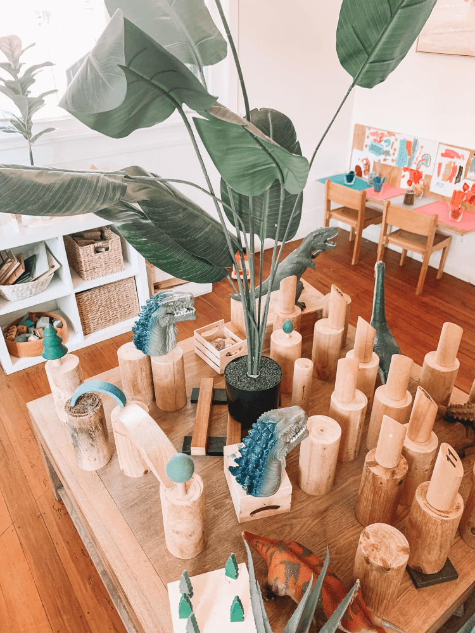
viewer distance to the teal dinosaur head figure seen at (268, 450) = 1.20 m
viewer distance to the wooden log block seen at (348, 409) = 1.36 m
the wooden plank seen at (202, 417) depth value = 1.50 m
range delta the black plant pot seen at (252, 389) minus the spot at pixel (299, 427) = 0.20 m
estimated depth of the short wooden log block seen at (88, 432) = 1.36 m
